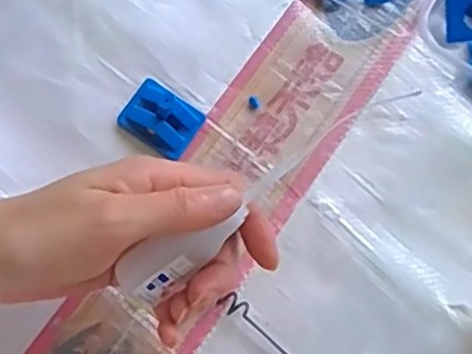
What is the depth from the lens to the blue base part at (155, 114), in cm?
39.4
